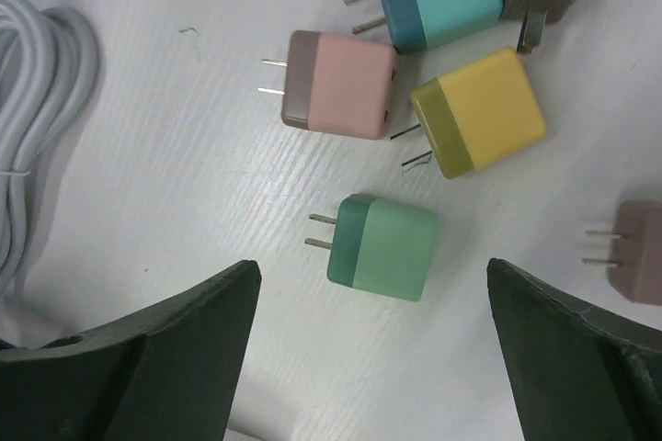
(1) Please tell me the depth of the plug at (383, 245) as seen from the camera. Report lengths in cm.
Solution: 17.4cm
(2) How far do the fingertips need to slide left or right to match up with the plug at (383, 245), in cm?
Solution: 0.5cm to the right
